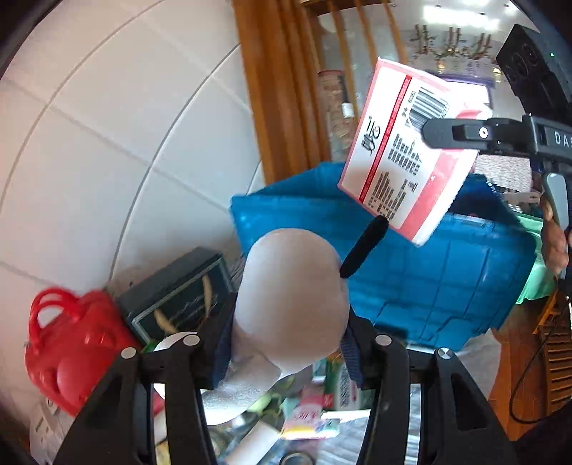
Of the white plush toy at pixel (291, 300) and the blue bin at pixel (429, 272), which has the smaller depth?
the white plush toy

distance camera the spot at (214, 168)
I need it in inches.
29.3 in

What distance separates the spot at (215, 182) from the white plush toy at pixel (291, 300)? I need it in inches.
29.9 in

Is the spot at (423, 254) farther from the camera than the spot at (180, 106), or is it the other way around?
the spot at (180, 106)

So how far away from us is the spot at (215, 182) in this picture? I need it in inches.
29.9 in

Tell me the distance between the camera and the spot at (398, 256). I need it in inches.
10.9 in

More than 6 in between the camera and the spot at (352, 234)? Reply YES or NO.
YES

